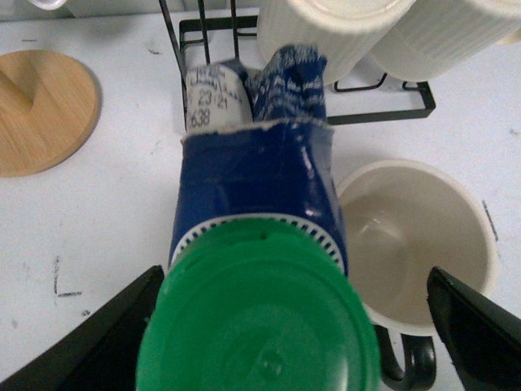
Distance from the fingertips to the green cap near x=259, y=314: 4.7 cm.
